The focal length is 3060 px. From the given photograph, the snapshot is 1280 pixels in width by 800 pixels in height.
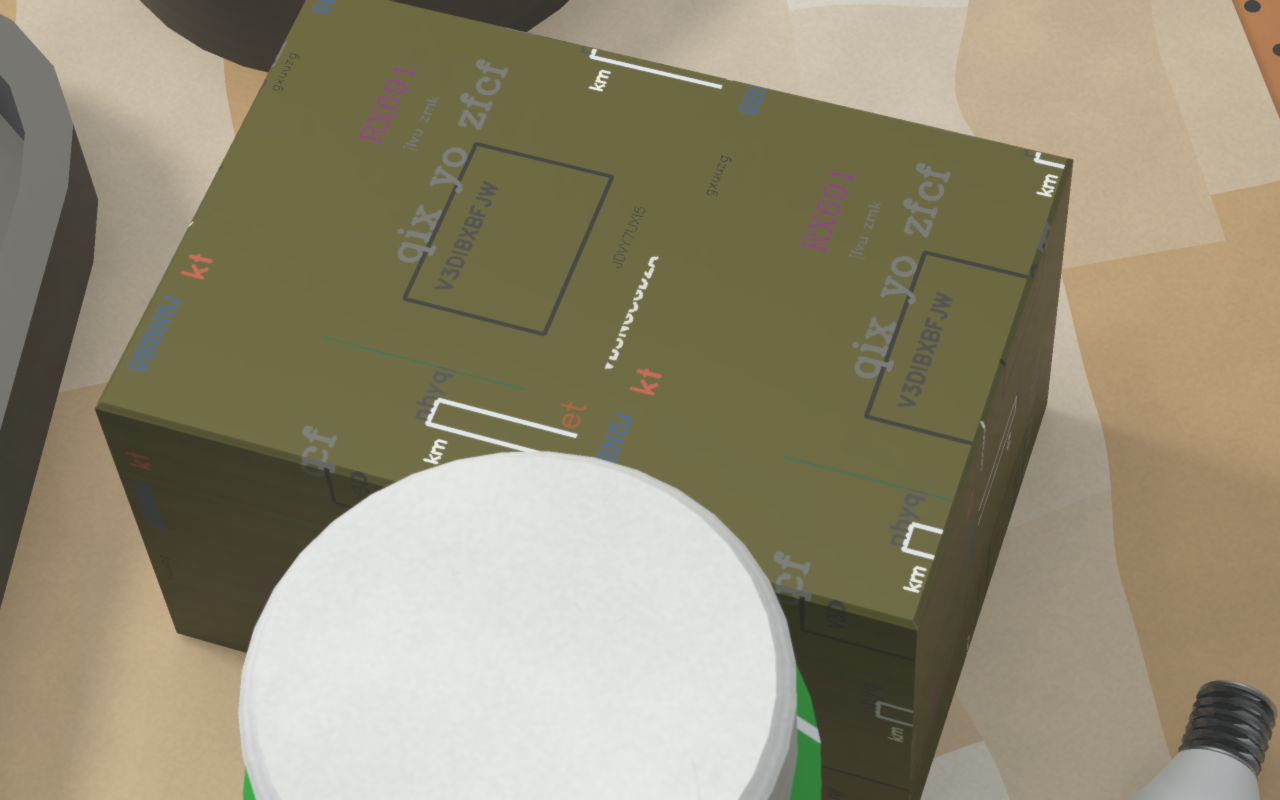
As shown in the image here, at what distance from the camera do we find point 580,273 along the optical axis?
42.0cm

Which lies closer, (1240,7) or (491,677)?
(491,677)

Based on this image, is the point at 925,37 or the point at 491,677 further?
the point at 925,37

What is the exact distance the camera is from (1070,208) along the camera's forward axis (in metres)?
0.50

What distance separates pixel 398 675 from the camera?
0.31 meters

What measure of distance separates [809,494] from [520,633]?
0.10 m

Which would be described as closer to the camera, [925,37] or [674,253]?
[674,253]

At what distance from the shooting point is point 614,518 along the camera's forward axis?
315mm

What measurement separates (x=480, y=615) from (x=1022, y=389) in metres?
0.15

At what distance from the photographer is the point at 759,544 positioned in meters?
0.40

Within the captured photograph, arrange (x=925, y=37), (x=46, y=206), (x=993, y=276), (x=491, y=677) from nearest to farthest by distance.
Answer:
(x=491, y=677) → (x=993, y=276) → (x=46, y=206) → (x=925, y=37)

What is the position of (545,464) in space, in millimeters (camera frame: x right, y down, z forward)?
(-10, 7, 319)

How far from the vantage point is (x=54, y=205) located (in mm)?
487

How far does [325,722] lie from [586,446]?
107mm

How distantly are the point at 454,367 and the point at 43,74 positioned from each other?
0.12m

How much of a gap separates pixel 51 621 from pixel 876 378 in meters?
0.14

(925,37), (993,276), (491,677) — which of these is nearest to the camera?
(491,677)

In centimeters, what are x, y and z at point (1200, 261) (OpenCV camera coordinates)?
(9.1, -2.2, 49.4)

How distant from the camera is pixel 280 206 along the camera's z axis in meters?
0.43

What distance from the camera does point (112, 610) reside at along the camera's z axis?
18.46 inches

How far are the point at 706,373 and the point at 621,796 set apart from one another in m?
0.12

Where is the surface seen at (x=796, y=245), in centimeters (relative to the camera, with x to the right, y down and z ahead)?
(2.2, -2.1, 42.1)

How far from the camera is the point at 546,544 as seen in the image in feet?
1.03
